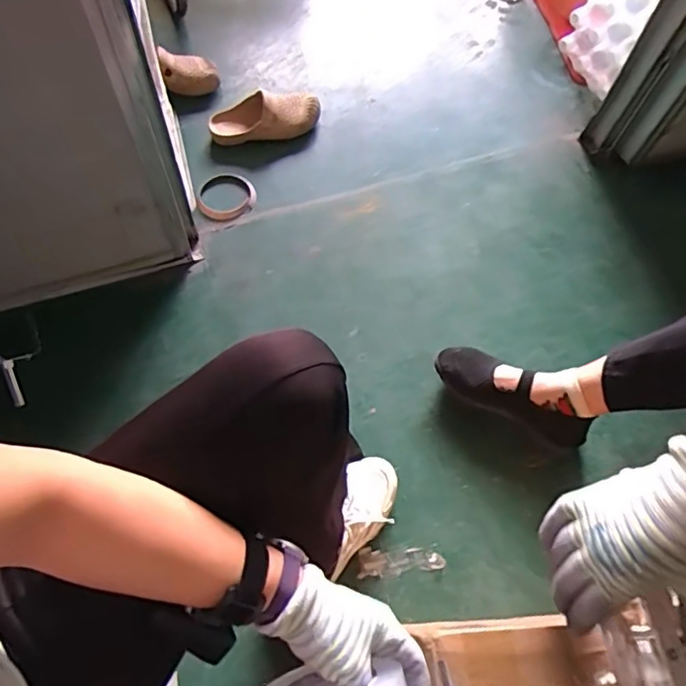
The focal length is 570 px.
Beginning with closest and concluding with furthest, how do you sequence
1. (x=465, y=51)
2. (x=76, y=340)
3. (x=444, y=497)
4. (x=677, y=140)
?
(x=444, y=497), (x=76, y=340), (x=677, y=140), (x=465, y=51)

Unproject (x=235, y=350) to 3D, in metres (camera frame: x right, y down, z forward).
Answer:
(-0.094, 0.006, 0.495)

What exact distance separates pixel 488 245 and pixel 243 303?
1.572 feet

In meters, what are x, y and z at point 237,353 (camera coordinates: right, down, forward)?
(-0.093, 0.009, 0.493)

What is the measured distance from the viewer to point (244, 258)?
106.6 cm

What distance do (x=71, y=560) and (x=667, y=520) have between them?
16.26 inches

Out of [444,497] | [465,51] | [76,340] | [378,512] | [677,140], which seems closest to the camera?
[378,512]

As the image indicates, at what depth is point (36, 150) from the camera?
2.548 ft

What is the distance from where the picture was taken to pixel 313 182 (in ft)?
3.734

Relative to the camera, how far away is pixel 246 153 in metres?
1.169

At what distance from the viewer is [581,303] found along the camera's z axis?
3.380 feet

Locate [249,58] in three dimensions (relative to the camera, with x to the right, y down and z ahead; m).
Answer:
(-0.230, -0.696, 1.346)

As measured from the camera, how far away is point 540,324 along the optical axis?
1011 millimetres

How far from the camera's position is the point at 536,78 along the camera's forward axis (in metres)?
1.277

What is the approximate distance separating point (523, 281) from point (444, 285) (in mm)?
145

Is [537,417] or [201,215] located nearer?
[537,417]

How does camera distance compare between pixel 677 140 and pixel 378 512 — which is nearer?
pixel 378 512

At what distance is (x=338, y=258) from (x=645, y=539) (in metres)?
0.750

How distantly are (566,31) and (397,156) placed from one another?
0.503 meters

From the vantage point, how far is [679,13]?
0.897m

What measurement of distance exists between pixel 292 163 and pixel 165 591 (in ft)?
2.987

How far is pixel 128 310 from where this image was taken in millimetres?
1027

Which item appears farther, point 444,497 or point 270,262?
point 270,262
